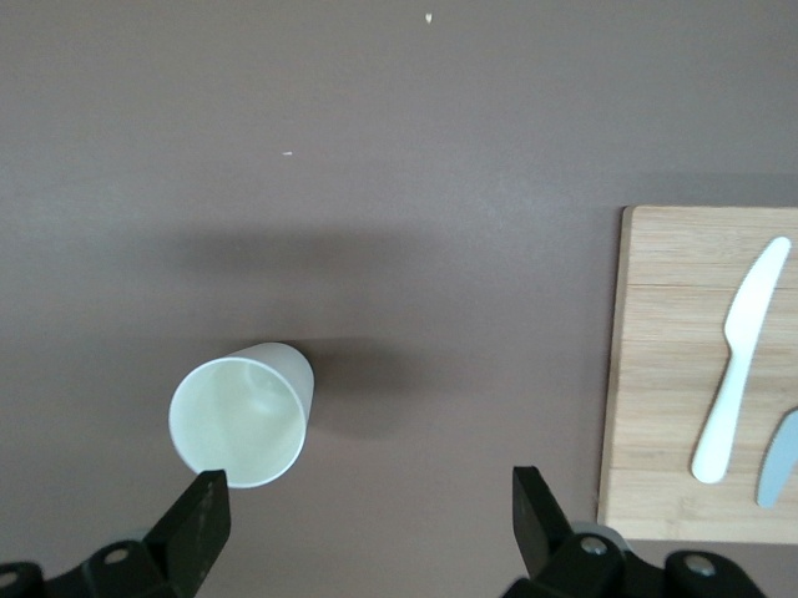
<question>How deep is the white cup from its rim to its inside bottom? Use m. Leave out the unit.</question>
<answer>0.076</answer>
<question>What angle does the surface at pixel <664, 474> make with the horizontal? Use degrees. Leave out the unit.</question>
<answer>1</answer>
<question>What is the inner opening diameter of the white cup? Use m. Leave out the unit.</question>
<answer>0.070</answer>
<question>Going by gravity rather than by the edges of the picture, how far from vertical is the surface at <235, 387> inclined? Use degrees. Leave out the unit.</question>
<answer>9</answer>
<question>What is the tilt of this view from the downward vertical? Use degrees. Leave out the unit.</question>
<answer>8</answer>
